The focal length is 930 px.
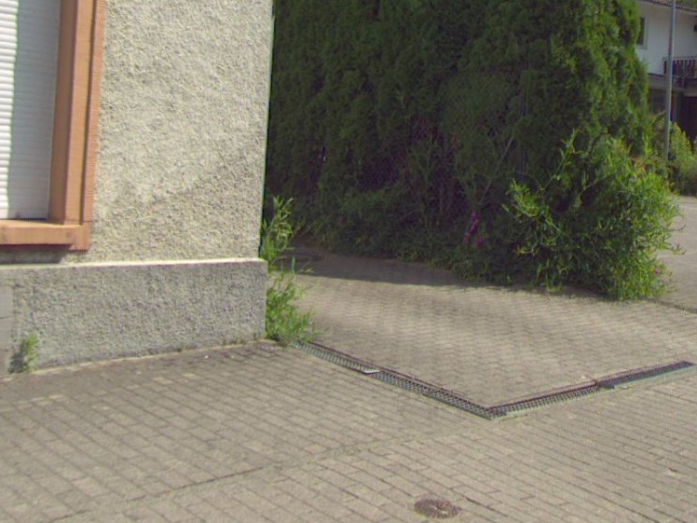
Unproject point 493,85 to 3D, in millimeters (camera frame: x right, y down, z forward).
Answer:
(1476, -1730, 9311)

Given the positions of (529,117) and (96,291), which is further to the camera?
(529,117)

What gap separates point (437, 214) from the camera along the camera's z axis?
1020 cm

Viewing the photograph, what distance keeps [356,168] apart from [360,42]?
4.70ft

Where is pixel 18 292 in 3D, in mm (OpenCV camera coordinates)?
(-1825, 155, 5158)

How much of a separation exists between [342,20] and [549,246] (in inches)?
149

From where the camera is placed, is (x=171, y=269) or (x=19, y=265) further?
(x=171, y=269)

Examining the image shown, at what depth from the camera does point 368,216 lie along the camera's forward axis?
10.1 m

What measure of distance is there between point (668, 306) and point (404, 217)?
10.3 ft

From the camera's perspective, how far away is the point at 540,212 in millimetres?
8735

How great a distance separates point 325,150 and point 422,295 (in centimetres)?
407

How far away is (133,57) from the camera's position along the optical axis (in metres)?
5.50

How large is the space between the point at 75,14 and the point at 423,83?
5309 millimetres

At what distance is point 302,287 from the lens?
8192 millimetres

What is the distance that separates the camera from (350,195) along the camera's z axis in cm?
1034

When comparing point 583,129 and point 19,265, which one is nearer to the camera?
point 19,265

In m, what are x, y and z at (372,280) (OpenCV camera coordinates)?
(0.22, 0.16, 8.60)

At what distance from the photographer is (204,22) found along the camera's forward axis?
5.79 m

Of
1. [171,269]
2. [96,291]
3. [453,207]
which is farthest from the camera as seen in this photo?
[453,207]

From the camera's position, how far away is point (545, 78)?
876 centimetres

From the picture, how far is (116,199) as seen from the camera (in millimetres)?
5561

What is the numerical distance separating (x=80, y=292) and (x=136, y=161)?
2.72ft

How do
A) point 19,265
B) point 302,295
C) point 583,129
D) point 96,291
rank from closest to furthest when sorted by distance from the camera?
point 19,265, point 96,291, point 302,295, point 583,129
